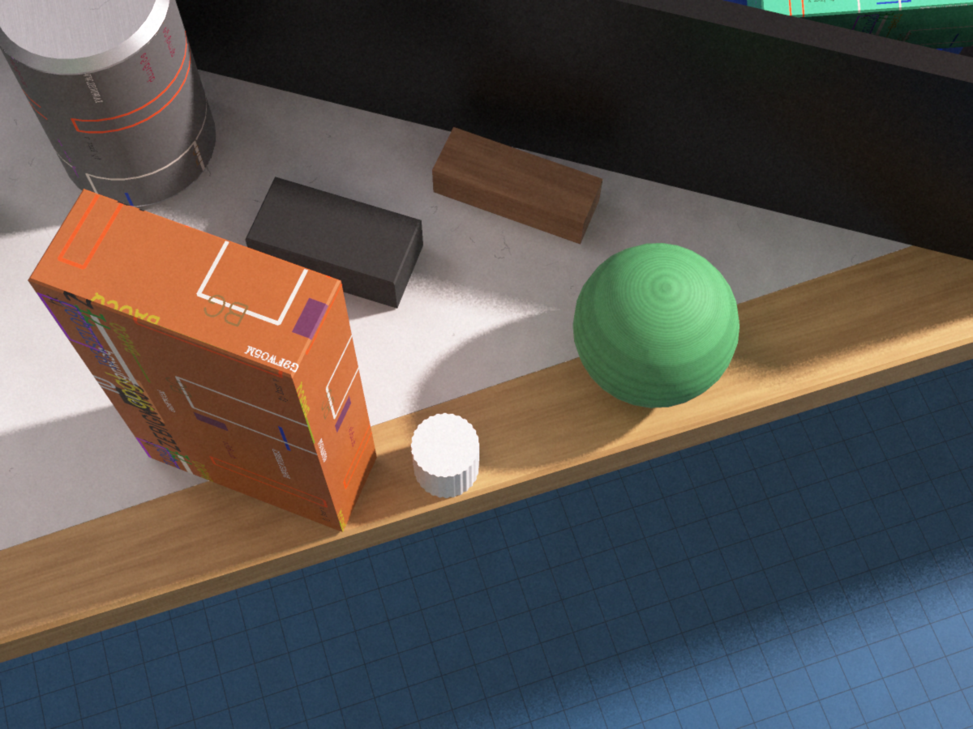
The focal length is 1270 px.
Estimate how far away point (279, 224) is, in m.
0.571
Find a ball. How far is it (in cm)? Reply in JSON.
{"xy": [656, 325], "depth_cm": 50.6}
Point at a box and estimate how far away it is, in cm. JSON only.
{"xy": [339, 239], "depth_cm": 56.9}
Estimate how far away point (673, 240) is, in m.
0.598
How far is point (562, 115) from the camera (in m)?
0.584
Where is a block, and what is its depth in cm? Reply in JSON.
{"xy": [516, 185], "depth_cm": 58.7}
